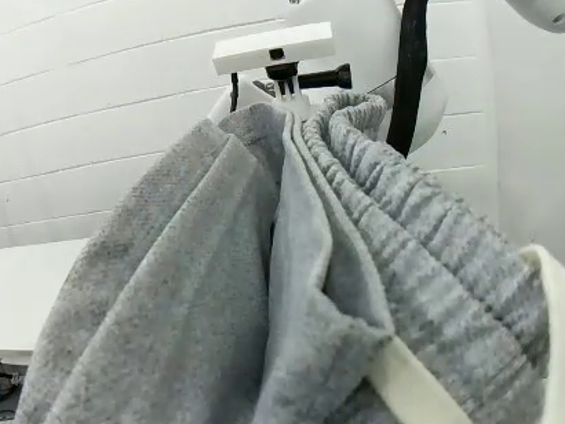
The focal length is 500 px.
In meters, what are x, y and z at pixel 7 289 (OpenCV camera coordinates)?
(-0.717, 0.194, 1.153)

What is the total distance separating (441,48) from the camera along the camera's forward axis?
1.524 m

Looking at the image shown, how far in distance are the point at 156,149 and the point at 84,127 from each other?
287 millimetres

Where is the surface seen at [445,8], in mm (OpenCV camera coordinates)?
(533, -665, 1476)

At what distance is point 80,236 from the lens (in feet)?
6.026

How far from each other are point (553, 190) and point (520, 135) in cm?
25.4

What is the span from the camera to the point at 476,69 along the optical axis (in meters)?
1.535

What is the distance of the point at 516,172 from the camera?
5.379 ft

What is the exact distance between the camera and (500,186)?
65.46 inches

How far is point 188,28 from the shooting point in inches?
62.60

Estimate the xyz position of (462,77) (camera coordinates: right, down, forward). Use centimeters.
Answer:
(59.9, -45.2, 155.1)

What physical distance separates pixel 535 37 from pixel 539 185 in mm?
525

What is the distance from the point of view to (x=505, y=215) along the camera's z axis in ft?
5.572

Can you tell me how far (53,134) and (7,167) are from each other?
0.862 feet

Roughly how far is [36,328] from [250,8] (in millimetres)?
1188

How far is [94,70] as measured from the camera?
1632mm

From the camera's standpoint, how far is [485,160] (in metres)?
1.640

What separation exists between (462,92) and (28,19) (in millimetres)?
1553
